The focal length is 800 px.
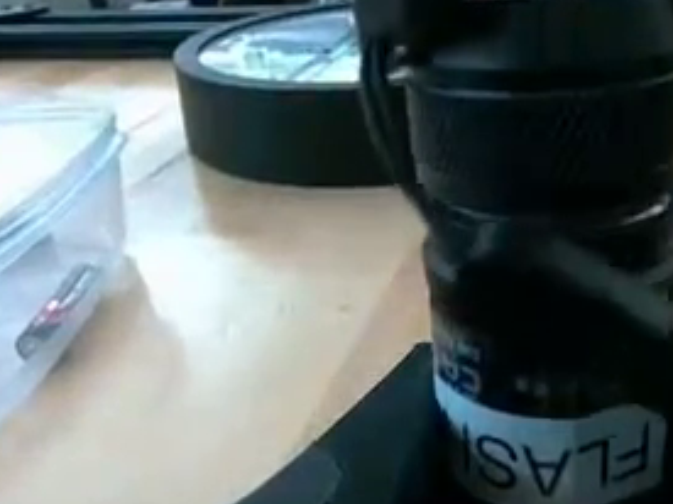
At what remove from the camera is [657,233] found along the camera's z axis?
0.068 metres

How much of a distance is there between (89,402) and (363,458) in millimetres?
155

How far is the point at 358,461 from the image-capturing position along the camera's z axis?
72 millimetres

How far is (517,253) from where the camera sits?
68 mm

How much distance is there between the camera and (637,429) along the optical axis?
2.97 inches

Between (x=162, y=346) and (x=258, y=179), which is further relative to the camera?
(x=258, y=179)

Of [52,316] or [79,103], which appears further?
[79,103]

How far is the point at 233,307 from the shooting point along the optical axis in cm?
24.6

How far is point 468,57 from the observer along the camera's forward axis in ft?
0.215

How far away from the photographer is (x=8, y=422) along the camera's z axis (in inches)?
8.30

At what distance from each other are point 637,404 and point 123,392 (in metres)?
0.165

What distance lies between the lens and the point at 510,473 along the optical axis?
0.077m

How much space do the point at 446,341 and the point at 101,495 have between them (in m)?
0.127

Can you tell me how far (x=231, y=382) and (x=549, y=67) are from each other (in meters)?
0.163

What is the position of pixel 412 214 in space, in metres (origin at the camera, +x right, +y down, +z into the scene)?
(0.028, -0.014, 0.285)

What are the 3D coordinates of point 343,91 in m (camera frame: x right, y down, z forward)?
(0.004, -0.059, 0.297)

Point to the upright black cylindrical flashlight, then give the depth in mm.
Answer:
(551,258), 68 mm

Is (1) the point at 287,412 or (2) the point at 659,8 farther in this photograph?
(1) the point at 287,412
